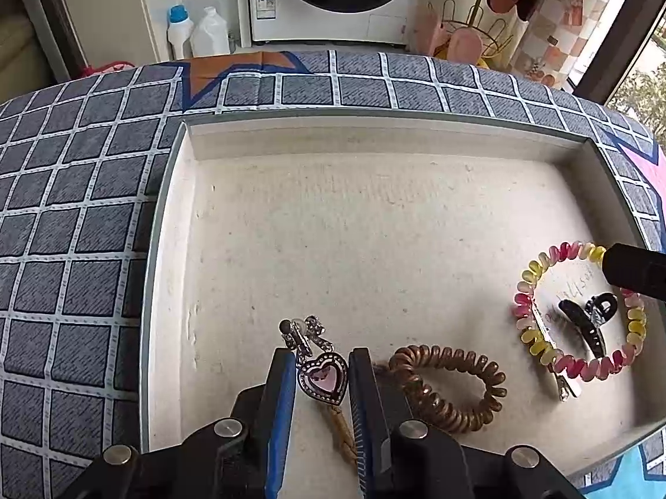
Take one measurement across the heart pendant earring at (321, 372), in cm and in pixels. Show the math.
Actual size ≈ 3.2 cm
Opposite edges: (303, 321), (333, 405)
Size in pixels = sqrt((333 - 303)^2 + (405 - 321)^2) = 89 px
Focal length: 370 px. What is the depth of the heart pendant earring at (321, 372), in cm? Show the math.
Distance = focal length * actual size / size in pixels = 370 * 3.2 / 89 = 13.3 cm
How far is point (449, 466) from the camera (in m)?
0.062
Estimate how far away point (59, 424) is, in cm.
14.4
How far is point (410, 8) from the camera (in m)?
1.033
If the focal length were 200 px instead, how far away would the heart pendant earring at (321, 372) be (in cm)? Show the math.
Distance = focal length * actual size / size in pixels = 200 * 3.2 / 89 = 7.2 cm
